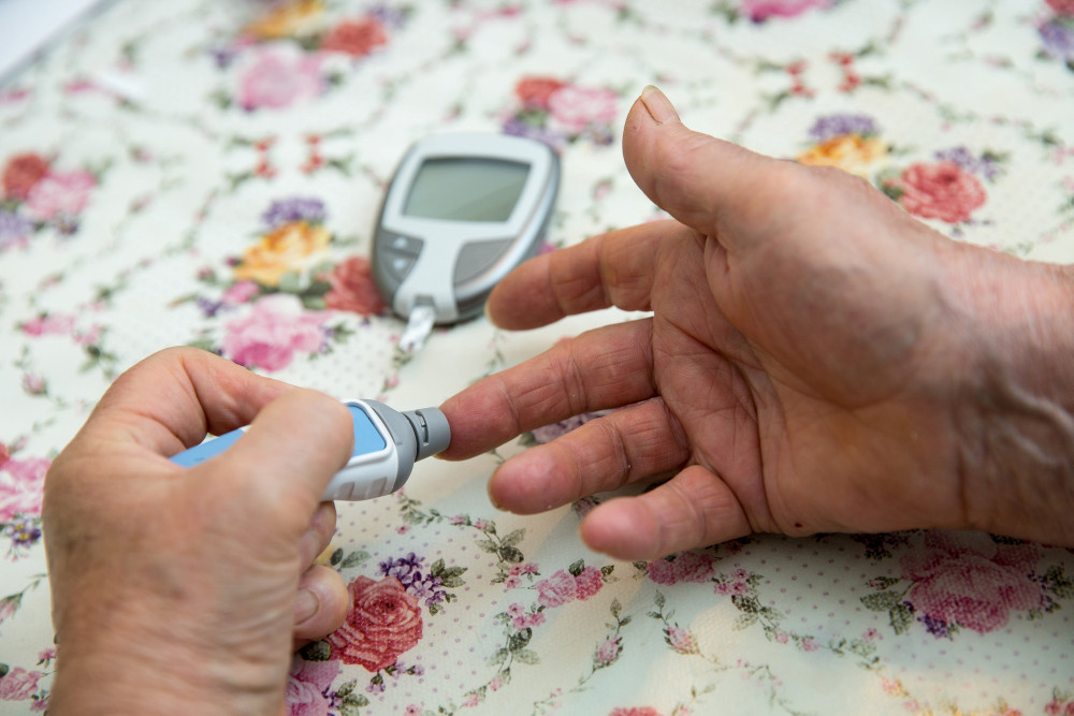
**Question:** Which lies at the greater depth: the meter display screen at (466, 189) or the lancing device at (371, 450)? Use a full sentence.
**Answer:** Given the meter display screen at (466, 189) and the lancing device at (371, 450), the farther one from the lens is the meter display screen.

**Question:** distance from the point at (31, 150) to the meter display screen at (466, 189), in centimetres? Use a full sentence.
**Answer:** From the point at (31, 150) to the meter display screen at (466, 189) it is 18.5 centimeters.

**Question:** how much further is the point at (31, 150) than the point at (783, 581) from the cam
[centimetres] Use a full sentence.
**Answer:** The front-to-back separation from the point at (783, 581) back to the point at (31, 150) is 14.0 centimeters.

**Question:** Camera-wise, the point at (17, 601) or the point at (264, 37), which is closer? Use a full sentence.
**Answer:** Between the point at (17, 601) and the point at (264, 37), the one that comes first in depth is the point at (17, 601).

**Question:** Please determine how far apart the point at (264, 37) and the lancing device at (371, 450) are. [centimetres] Use a full sentence.
**Answer:** The 3D distance between the point at (264, 37) and the lancing device at (371, 450) comes to 25.9 centimeters.

**Question:** What's the distance between the point at (783, 581) and the point at (17, 601), in centimetres? Use a full sentence.
**Answer:** The point at (17, 601) lies at a distance from the point at (783, 581) of about 21.1 centimeters.

